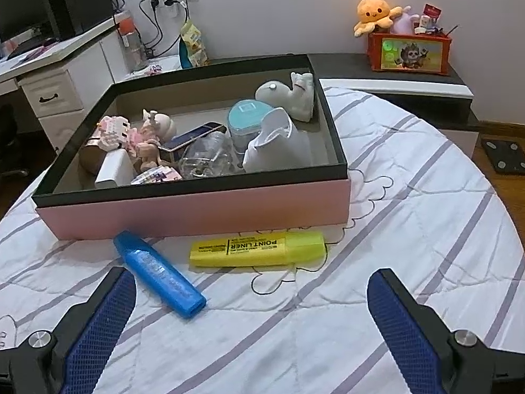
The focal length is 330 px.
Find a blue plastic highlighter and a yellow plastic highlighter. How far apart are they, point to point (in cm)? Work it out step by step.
Blue plastic highlighter: pixel (159, 275), depth: about 22.9 cm
Yellow plastic highlighter: pixel (258, 247), depth: about 23.5 cm
Gap across the image: about 7.6 cm
Depth gap = 23.5 - 22.9 = 0.6 cm
Straight-line distance = sqrt(gap across the image^2 + depth gap^2) = sqrt(7.6^2 + 0.6^2) = 7.6 cm
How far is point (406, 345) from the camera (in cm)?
7.7
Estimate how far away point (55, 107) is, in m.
1.13
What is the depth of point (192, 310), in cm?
21.1
